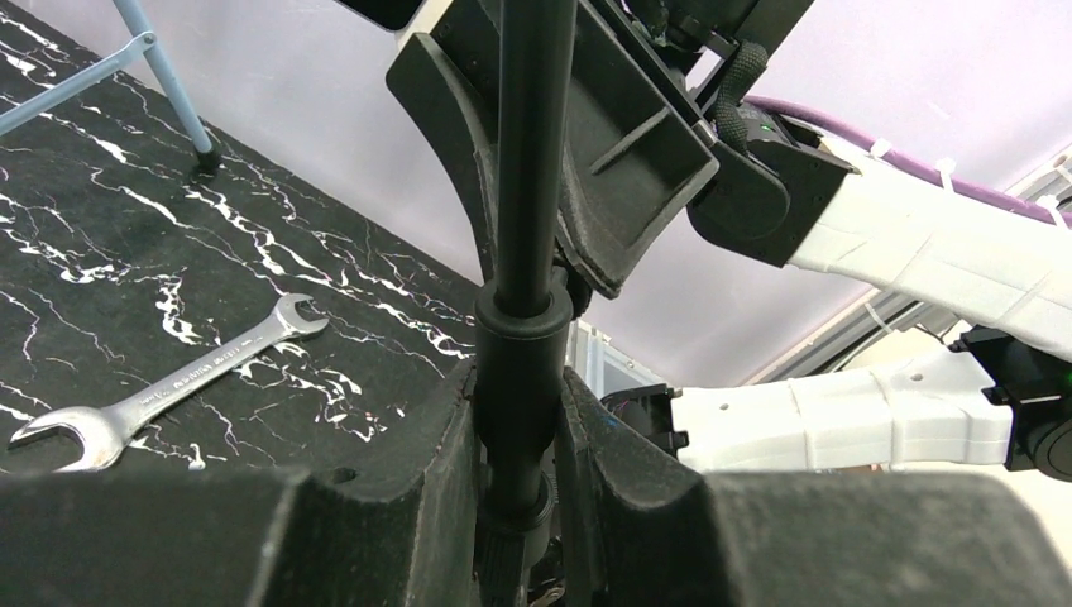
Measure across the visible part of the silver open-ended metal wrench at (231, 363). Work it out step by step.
Real size ≈ 18.7 cm
Edges: (78, 439), (323, 318)
Size in pixels = √((323 - 78)² + (439 - 318)²) = 273 px
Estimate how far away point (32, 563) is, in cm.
3.0
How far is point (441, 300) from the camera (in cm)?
58.7
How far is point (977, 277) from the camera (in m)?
0.274
